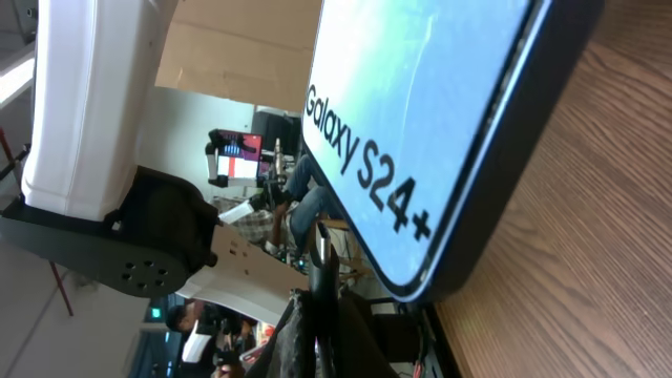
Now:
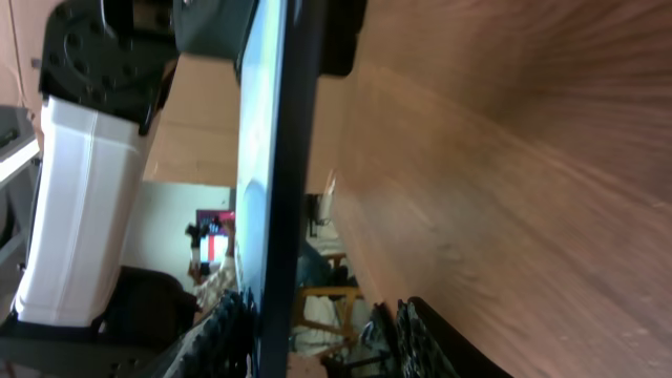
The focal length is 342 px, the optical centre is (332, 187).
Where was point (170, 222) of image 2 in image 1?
[192, 139]
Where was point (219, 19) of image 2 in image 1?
moved
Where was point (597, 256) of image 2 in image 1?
out of view
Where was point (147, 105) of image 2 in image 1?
moved
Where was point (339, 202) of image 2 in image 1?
hidden
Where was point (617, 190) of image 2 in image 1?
out of view
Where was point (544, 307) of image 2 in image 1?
[623, 274]
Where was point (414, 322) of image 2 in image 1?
on the gripper
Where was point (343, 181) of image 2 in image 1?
hidden
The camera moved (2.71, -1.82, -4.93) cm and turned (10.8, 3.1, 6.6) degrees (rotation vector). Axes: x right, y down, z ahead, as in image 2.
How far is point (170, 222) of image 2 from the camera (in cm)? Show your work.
In image 1: (192, 139)
Lens distortion: small
Without the rotation = (192, 139) rotated by (-10.8, -3.1, -6.6) degrees = (170, 221)
Shift in y = 221 - 222 = -1 px, too small to triangulate
Depth by eye ≈ 331.7 cm
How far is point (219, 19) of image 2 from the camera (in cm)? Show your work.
In image 1: it moved, so can't triangulate
Depth by eye ≈ 9.5 cm
